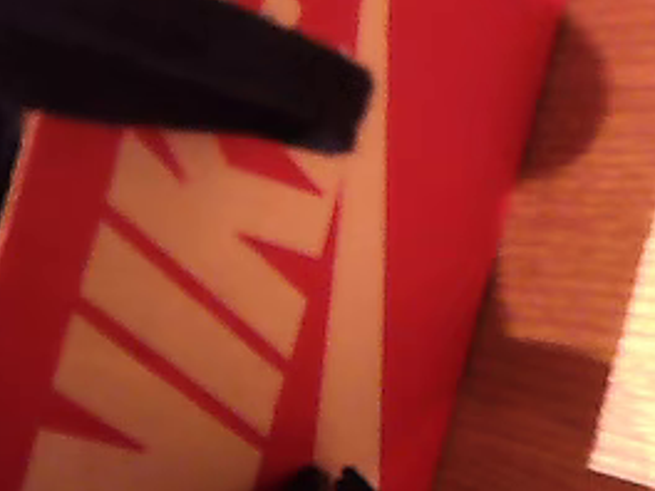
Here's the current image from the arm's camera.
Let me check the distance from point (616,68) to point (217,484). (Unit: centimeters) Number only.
8.3
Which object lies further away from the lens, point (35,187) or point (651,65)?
point (651,65)
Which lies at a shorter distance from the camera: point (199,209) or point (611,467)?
point (199,209)
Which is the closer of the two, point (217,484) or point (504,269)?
point (217,484)
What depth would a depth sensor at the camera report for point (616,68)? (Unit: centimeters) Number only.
15.9
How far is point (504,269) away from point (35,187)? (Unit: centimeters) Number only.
8.4
